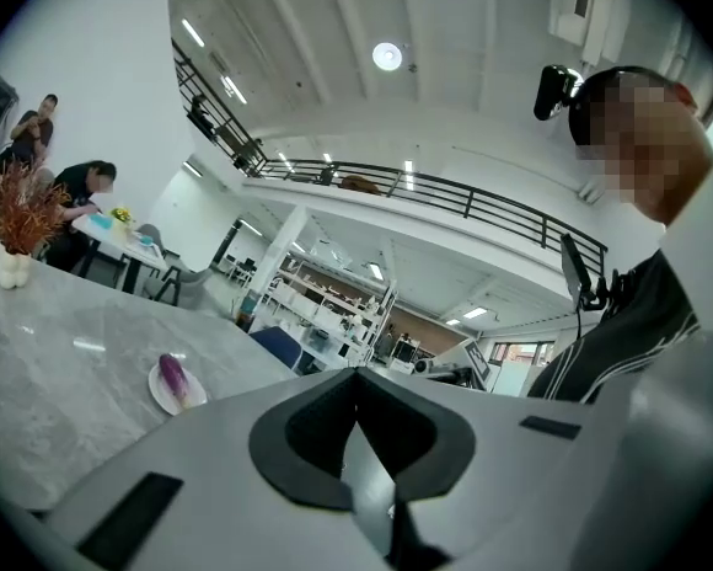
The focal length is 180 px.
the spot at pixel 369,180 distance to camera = 358 cm
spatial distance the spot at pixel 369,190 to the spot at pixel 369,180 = 35 cm
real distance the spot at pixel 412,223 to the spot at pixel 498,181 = 240 cm
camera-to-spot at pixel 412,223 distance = 254 cm
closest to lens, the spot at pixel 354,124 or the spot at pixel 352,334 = the spot at pixel 352,334
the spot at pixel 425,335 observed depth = 535 cm
